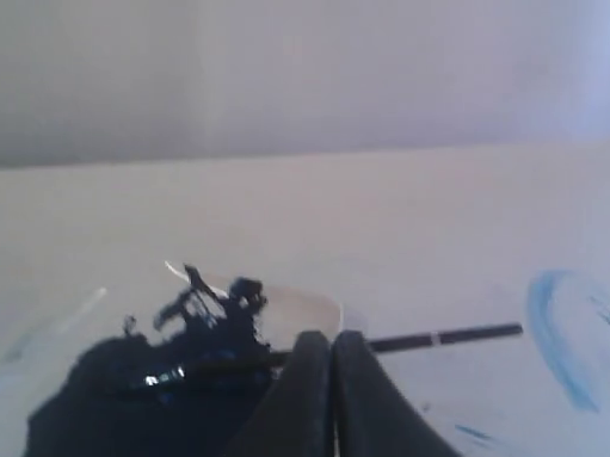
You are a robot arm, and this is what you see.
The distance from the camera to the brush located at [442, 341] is 47 cm.
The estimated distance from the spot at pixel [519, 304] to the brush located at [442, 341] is 8 cm.
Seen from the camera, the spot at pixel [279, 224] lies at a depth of 67 cm.
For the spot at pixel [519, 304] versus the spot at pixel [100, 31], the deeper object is the spot at pixel [100, 31].
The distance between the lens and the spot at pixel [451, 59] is 73 cm.
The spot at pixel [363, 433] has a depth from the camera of 8 cm.
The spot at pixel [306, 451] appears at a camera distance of 8 cm.
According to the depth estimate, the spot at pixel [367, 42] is 73 cm from the camera.
